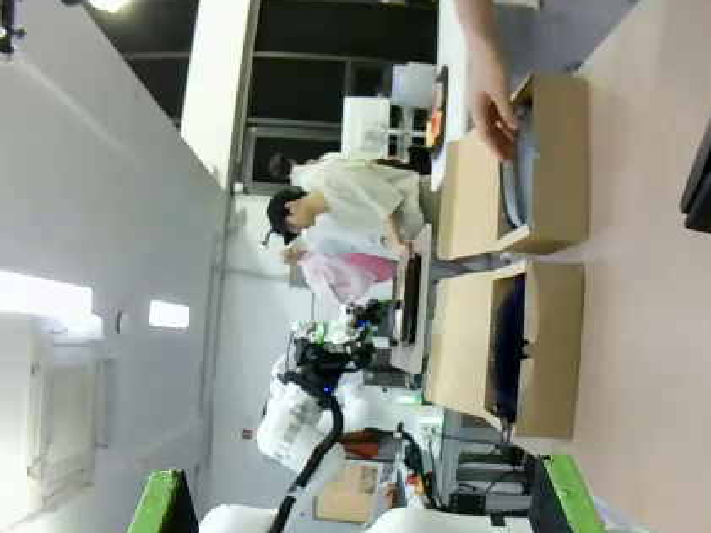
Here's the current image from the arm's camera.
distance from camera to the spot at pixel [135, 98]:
3.6 m
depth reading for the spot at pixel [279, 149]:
5.5 m
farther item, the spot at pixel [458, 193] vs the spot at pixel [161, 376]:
the spot at pixel [161, 376]
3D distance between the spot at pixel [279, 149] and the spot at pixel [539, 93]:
4.8 m
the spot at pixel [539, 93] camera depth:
0.8 m
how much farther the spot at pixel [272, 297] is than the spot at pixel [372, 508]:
2.2 m
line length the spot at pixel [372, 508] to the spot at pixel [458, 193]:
2.7 m
